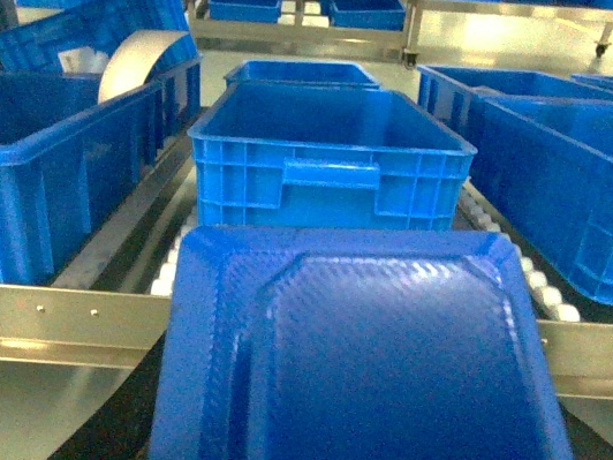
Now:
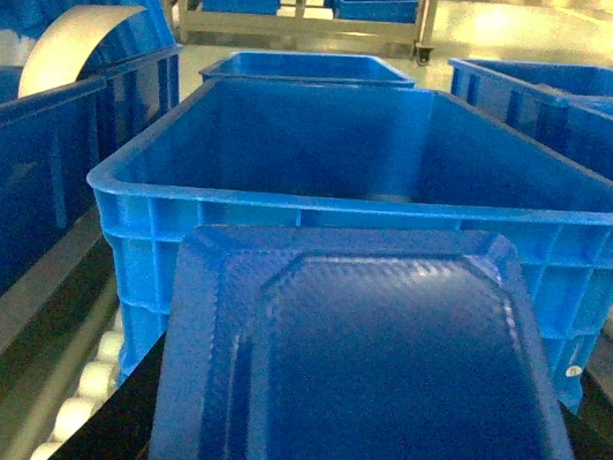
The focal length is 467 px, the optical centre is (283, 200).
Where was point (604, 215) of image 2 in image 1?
[445, 151]
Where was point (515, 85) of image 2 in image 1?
[456, 87]
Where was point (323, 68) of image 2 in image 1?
[316, 73]
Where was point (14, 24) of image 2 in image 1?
[92, 43]
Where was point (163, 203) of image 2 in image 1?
[226, 144]
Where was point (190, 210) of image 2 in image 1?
[240, 148]
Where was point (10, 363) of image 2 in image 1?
[128, 247]
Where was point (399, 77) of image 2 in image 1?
[370, 81]
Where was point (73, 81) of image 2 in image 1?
[141, 84]
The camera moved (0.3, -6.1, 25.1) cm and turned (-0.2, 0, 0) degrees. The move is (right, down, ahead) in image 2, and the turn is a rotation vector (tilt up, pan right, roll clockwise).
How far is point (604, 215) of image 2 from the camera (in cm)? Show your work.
Same point in image 1: (445, 151)
Lens distortion: small
With the camera's turn undone = (445, 151) rotated by (0.2, 0, 0) degrees = (445, 149)
Shift in x = 445 − 604 = -159 px
Pixels from centre = 445 − 283 = 162 px
Depth = (focal length × move right − pixels from centre × move ahead) / shift = (467 × 0.3 − 162 × 25.1) / (-159) = (140.1 − 4066.2) / (-159) = -3926.1 / (-159) = 24.7 cm
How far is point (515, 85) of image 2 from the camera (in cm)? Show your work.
Same point in image 1: (456, 87)
Lens distortion: small
With the camera's turn undone = (456, 87) rotated by (0.2, 0, 0) degrees = (456, 85)
Shift in x = 456 − 515 = -59 px
Pixels from centre = 456 − 283 = 173 px
Depth = (focal length × move right − pixels from centre × move ahead) / shift = (467 × 0.3 − 173 × 25.1) / (-59) = (140.1 − 4342.3) / (-59) = -4202.2 / (-59) = 71.2 cm
